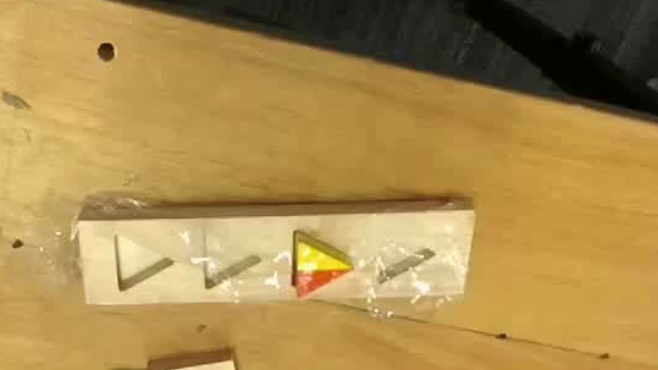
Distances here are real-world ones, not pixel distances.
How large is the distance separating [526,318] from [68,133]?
0.288 meters

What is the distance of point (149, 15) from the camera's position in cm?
44.4

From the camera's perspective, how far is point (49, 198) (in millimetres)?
474

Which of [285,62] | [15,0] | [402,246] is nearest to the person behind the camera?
[15,0]

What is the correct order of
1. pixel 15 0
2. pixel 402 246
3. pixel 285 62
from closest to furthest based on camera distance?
pixel 15 0, pixel 285 62, pixel 402 246

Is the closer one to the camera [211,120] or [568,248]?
[211,120]

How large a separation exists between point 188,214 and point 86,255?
0.198 ft

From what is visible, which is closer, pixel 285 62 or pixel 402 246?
pixel 285 62

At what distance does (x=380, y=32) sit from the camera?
1.388m

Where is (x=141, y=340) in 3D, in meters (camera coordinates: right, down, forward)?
(-0.111, 0.092, 0.517)

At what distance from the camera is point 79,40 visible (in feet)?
1.455

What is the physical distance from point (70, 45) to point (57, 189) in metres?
0.079

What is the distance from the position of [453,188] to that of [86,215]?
0.660 ft

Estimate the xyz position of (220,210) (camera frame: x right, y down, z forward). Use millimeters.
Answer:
(-59, 14, 485)

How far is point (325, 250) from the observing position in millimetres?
484

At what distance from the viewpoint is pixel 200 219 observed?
479mm

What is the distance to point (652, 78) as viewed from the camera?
1482mm

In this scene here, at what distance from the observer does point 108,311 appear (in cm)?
50.6

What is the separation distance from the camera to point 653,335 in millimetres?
564

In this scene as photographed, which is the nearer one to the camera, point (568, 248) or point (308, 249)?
point (308, 249)

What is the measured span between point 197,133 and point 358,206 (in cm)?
9.6

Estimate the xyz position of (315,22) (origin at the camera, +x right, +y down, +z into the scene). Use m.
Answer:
(-0.024, -0.238, 1.367)

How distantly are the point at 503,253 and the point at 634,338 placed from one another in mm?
108
